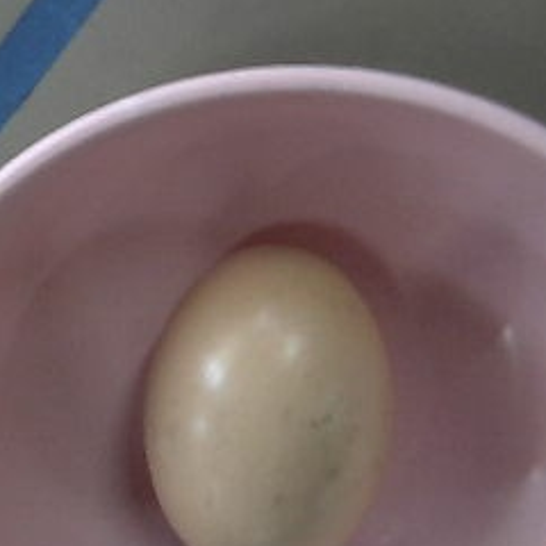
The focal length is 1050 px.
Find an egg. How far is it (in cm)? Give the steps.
Location: (267, 399)
Edge pixels: (144, 415), (387, 415)
Apparent size = 387 − 144 = 243 px
Real size ≈ 4.5 cm
Depth = focal length × real size / apparent size = 1050 × 4.5 / 243 = 19.4 cm
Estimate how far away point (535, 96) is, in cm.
19.2
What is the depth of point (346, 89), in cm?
13.9
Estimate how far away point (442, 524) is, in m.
0.198
